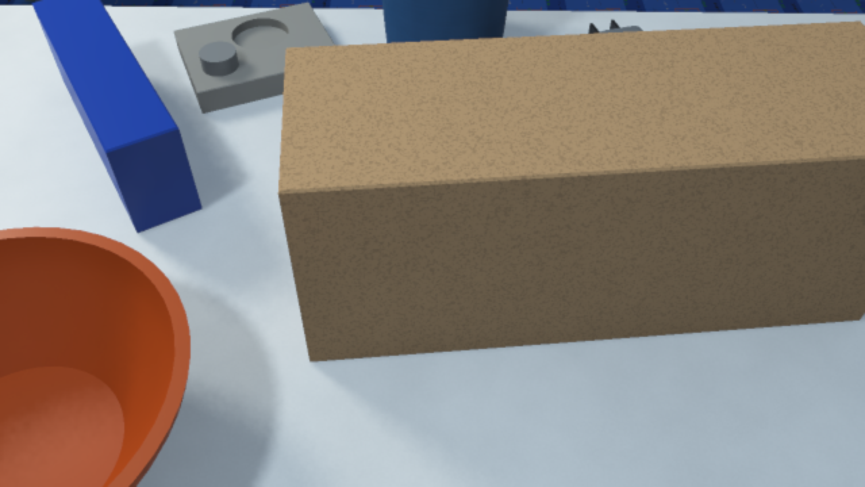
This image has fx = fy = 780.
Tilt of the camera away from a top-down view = 43 deg
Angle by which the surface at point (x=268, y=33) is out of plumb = 88 deg
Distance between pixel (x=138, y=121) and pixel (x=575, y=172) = 0.182 m
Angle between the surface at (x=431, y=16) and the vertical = 2 deg
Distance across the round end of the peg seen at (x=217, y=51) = 0.018 m
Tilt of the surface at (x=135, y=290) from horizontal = 64 deg
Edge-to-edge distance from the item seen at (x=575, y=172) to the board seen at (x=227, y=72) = 0.093 m
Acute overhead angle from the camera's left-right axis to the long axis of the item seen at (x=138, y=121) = 59 deg
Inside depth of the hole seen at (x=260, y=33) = 0.005 m
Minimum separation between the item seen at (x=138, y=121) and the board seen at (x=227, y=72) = 0.024 m
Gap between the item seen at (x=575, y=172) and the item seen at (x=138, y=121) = 0.049 m
